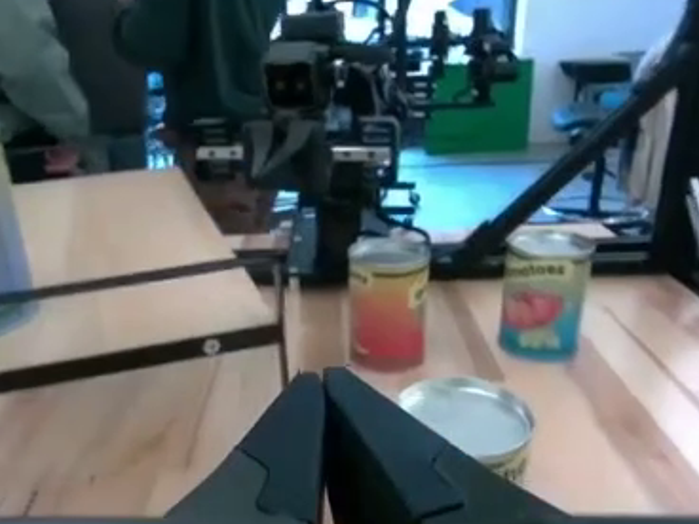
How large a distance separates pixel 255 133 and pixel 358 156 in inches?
3.42

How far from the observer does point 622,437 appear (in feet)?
1.497

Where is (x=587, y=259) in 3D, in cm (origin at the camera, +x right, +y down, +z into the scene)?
(19.0, -0.1, 53.0)

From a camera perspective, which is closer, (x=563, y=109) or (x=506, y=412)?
(x=506, y=412)

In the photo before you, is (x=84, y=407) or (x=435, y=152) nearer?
(x=84, y=407)

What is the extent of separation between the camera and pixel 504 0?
414.8 cm

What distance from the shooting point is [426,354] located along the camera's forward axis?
1.838ft

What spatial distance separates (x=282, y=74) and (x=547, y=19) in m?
3.997

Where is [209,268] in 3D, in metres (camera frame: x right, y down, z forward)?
(-0.068, 0.003, 0.292)

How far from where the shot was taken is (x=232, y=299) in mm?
321

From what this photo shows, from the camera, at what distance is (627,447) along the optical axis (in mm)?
445

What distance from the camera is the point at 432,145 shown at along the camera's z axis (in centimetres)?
402.7

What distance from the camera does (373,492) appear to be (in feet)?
0.239

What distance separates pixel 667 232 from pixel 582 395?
0.298 meters

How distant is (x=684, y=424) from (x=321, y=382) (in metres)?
0.456

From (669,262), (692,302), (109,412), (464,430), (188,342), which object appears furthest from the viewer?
(669,262)

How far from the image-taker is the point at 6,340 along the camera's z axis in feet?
0.903

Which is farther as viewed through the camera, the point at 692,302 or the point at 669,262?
the point at 669,262

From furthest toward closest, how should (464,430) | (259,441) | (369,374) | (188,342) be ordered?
(369,374) → (464,430) → (188,342) → (259,441)

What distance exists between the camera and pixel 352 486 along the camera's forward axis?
0.082 m

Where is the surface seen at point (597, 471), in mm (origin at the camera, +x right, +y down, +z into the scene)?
(160, 138, 421)

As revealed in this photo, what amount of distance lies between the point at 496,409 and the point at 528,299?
22.9 centimetres

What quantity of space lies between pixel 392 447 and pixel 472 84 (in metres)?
1.969
